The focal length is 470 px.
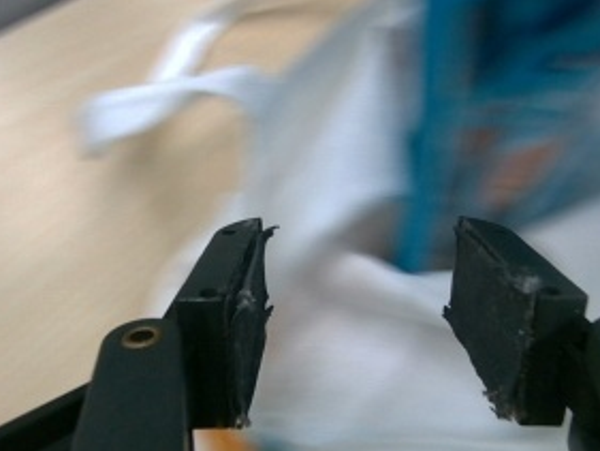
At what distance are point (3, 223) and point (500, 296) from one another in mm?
277

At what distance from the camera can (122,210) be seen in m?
0.27

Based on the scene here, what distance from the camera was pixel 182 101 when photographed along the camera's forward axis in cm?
30.1

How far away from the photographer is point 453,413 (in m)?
0.17

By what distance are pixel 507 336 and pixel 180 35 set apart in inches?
13.85

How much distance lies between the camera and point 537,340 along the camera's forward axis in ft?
0.23

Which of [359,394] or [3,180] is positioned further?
[3,180]

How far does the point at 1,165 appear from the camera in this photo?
296 millimetres

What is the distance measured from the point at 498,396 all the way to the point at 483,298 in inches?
0.69

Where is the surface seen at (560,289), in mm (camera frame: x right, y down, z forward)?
(41, 10, 70)

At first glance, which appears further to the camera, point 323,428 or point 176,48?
point 176,48

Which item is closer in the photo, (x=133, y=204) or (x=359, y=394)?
(x=359, y=394)

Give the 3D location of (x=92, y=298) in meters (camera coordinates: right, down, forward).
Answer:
(-0.102, 0.036, 0.235)

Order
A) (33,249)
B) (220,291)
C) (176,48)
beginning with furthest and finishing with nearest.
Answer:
(176,48)
(33,249)
(220,291)

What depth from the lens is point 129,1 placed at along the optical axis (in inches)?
15.67

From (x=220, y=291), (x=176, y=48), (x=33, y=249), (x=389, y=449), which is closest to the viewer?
(x=220, y=291)

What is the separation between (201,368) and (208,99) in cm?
26.6

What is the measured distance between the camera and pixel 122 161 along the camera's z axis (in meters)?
0.29

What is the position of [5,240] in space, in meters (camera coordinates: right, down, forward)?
(-0.160, 0.008, 0.261)

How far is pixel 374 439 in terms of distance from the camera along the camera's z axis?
0.567 feet

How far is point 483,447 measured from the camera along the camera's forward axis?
16.6cm

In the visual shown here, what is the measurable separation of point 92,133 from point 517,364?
29.3 centimetres
